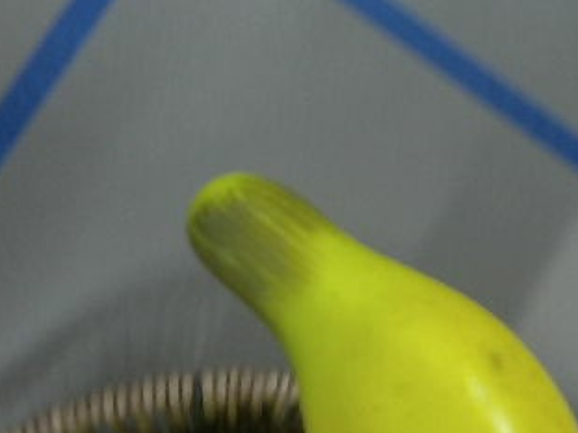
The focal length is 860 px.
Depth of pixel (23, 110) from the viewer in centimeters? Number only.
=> 25.6
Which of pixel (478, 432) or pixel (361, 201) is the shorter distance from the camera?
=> pixel (478, 432)
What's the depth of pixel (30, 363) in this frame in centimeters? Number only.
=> 26.6
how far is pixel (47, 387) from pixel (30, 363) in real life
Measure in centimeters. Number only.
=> 0.9
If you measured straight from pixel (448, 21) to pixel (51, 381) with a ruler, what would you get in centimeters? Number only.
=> 16.1
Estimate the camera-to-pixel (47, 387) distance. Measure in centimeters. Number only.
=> 26.7
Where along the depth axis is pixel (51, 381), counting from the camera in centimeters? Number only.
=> 26.7
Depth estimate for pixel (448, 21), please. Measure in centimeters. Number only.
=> 26.4
